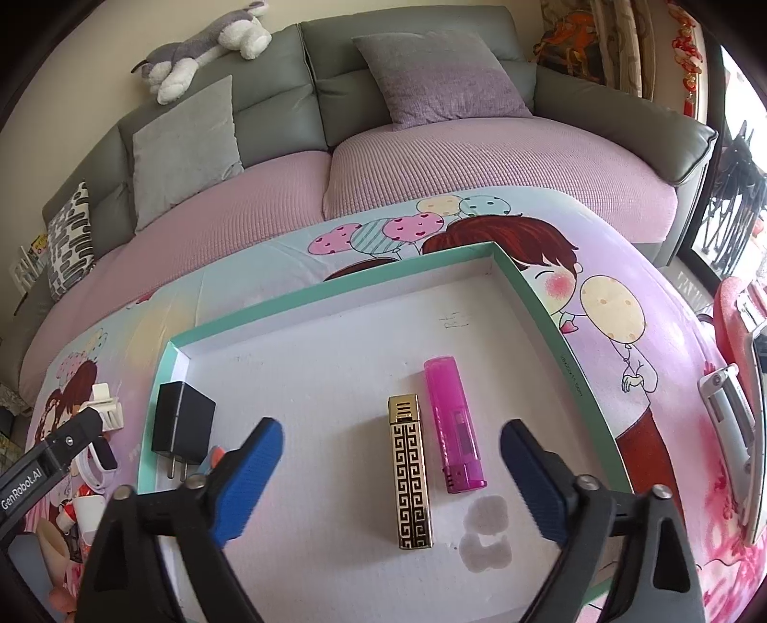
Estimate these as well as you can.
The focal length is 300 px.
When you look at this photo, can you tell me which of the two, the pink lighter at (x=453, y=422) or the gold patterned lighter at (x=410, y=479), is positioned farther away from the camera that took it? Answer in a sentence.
Between the pink lighter at (x=453, y=422) and the gold patterned lighter at (x=410, y=479), the more distant from the lens is the pink lighter.
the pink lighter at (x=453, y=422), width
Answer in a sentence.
The real-world width of the pink lighter at (x=453, y=422) is close to 1.9 centimeters.
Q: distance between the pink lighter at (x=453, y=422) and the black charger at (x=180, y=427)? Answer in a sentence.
From the pink lighter at (x=453, y=422) to the black charger at (x=180, y=427) it is 17.3 centimeters.
